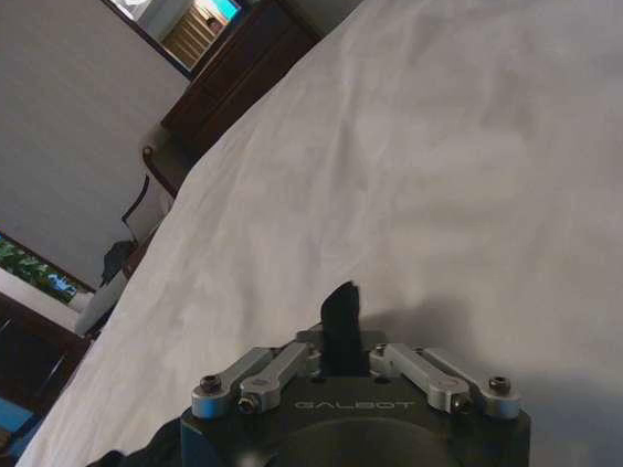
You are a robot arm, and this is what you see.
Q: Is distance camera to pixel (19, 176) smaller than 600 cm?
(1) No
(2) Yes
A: (2) Yes
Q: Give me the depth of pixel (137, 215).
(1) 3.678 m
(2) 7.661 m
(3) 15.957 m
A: (1) 3.678 m
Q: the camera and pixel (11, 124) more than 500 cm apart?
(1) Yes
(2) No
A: (2) No
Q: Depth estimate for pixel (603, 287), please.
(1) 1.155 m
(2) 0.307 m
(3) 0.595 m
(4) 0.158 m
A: (4) 0.158 m
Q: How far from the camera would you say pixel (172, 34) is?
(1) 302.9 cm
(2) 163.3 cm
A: (1) 302.9 cm
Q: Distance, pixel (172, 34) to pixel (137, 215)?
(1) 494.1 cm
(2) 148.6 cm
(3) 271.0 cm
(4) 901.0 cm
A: (2) 148.6 cm
